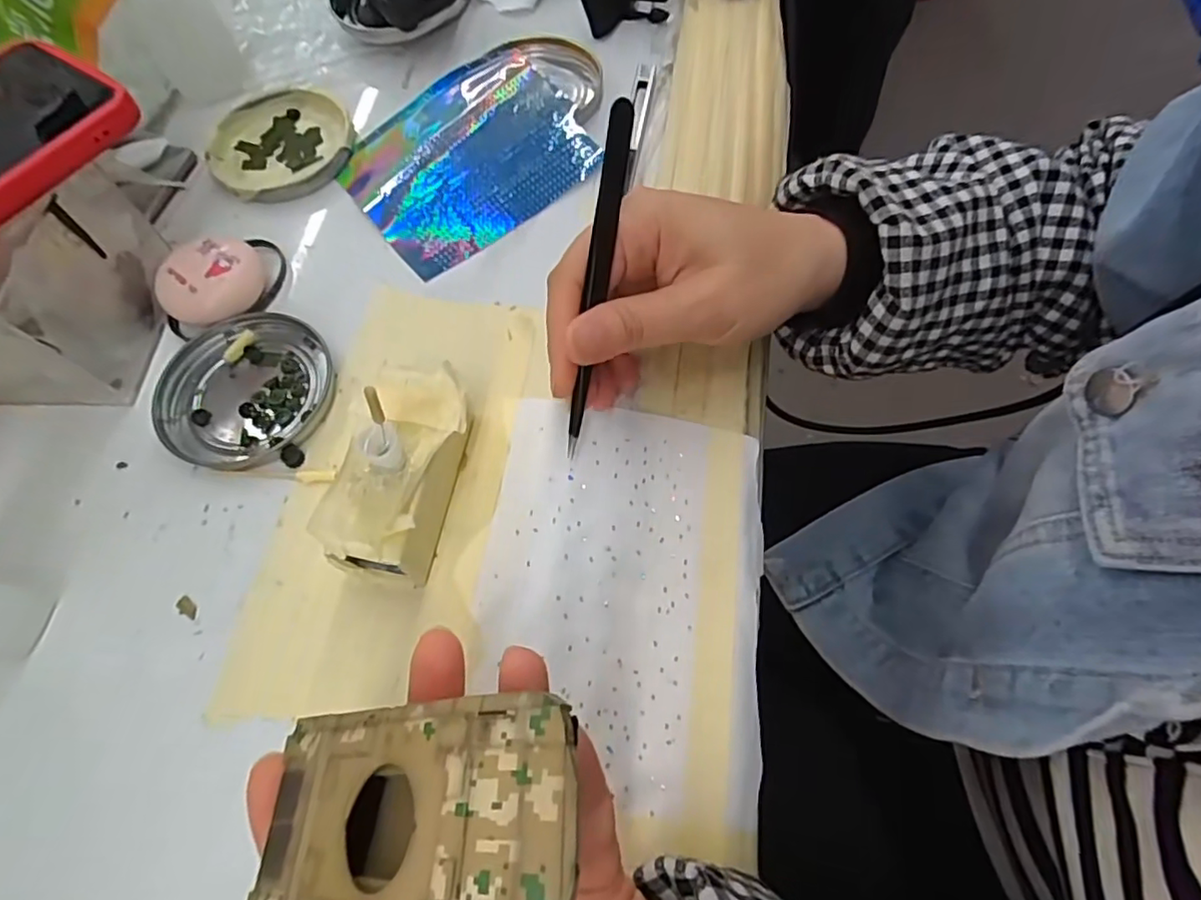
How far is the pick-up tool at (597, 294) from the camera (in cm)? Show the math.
Edges: (626, 98), (568, 455)
True size across the view ≈ 14.0 cm
Apparent size = sqrt((626 - 568)^2 + (455 - 98)^2) = 362 px
Focal length ≈ 610 px
Depth = focal length * true size / apparent size = 610 * 14.0 / 362 = 23.6 cm
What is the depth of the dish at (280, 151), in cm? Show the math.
Edges: (209, 145), (353, 144)
True size across the view ≈ 8.3 cm
Apparent size = sqrt((353 - 209)^2 + (145 - 144)^2) = 144 px
Depth = focal length * true size / apparent size = 610 * 8.3 / 144 = 35.2 cm
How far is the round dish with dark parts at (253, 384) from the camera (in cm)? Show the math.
Edges: (152, 395), (333, 395)
True size across the view ≈ 8.4 cm
Apparent size = 333 - 152 = 181 px
Depth = focal length * true size / apparent size = 610 * 8.4 / 181 = 28.3 cm
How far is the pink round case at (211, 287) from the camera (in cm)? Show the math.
Edges: (154, 282), (269, 282)
True size across the view ≈ 5.6 cm
Apparent size = 269 - 154 = 115 px
Depth = focal length * true size / apparent size = 610 * 5.6 / 115 = 29.7 cm
